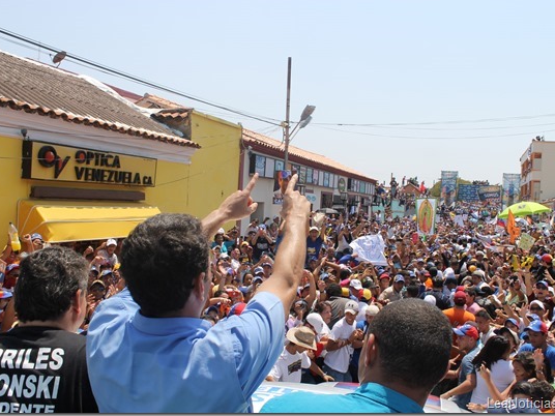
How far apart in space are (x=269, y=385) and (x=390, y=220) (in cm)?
2754

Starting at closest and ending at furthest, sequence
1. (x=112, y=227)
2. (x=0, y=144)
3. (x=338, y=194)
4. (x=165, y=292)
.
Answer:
(x=165, y=292), (x=0, y=144), (x=112, y=227), (x=338, y=194)

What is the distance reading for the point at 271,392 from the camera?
2.70 metres

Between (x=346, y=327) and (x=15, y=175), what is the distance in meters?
6.85

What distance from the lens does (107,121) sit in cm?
1200

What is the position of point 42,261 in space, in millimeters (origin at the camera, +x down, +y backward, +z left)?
(217, -2226, 953)

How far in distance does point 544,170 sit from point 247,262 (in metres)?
51.2

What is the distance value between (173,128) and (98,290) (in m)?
9.70

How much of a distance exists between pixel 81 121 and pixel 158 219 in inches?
392

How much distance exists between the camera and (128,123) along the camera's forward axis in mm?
13628

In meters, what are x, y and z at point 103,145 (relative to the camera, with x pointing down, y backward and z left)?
(-1.36, -11.87, 3.79)

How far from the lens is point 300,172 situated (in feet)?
79.5

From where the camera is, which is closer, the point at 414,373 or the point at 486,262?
the point at 414,373

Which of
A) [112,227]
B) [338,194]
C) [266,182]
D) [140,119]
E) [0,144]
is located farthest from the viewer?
[338,194]

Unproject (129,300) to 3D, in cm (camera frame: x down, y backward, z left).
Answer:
(31, -184, 50)

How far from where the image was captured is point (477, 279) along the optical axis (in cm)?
1000

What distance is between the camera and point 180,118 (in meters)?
15.6

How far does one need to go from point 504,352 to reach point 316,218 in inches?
102

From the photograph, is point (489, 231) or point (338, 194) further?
point (338, 194)

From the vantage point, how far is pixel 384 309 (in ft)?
5.97

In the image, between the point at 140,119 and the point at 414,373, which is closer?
the point at 414,373

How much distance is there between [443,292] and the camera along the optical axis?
9.77 meters

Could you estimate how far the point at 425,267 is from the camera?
11.9 metres
